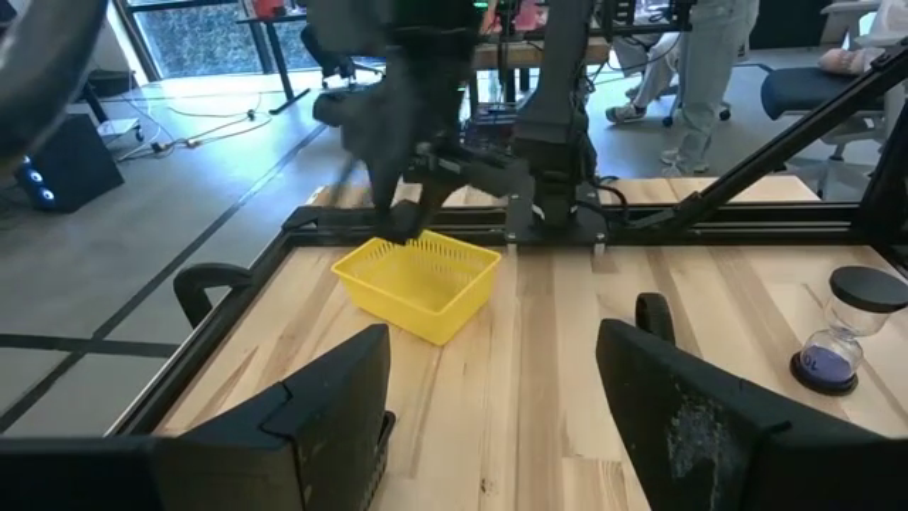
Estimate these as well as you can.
Input: tcp to the sand timer located at (868, 297) along the approach axis, how far
Measure in inches. Leave out the unit.
Output: 7.9
Input: How far should you strafe to line up with the sand timer located at (868, 297)? Measure in inches. Leave out the unit. Use signs: + is right.
Output: +11.1
